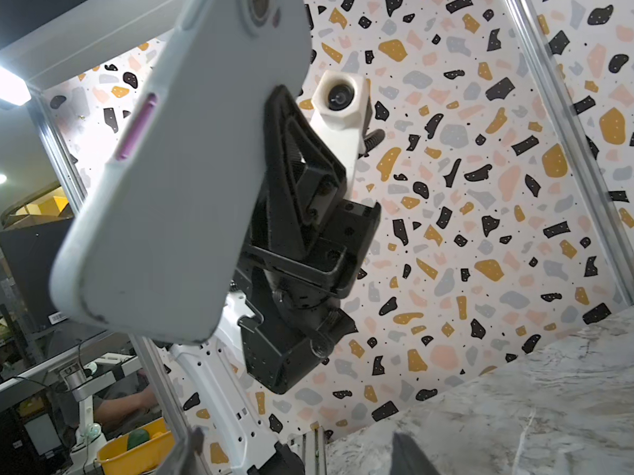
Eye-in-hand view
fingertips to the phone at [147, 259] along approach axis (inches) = 1.5
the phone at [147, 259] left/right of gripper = left
